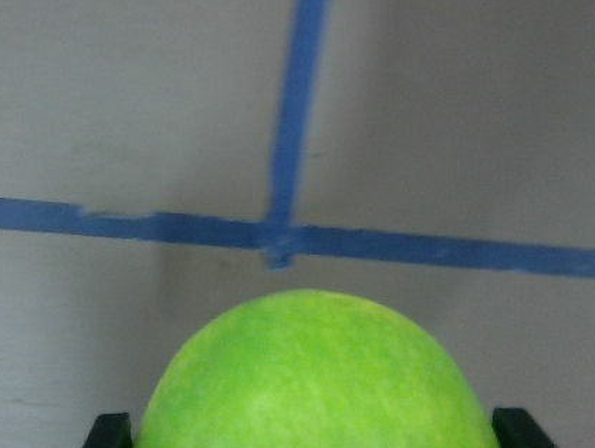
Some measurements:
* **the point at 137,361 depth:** 0.234m.
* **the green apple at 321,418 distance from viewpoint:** 0.136m.
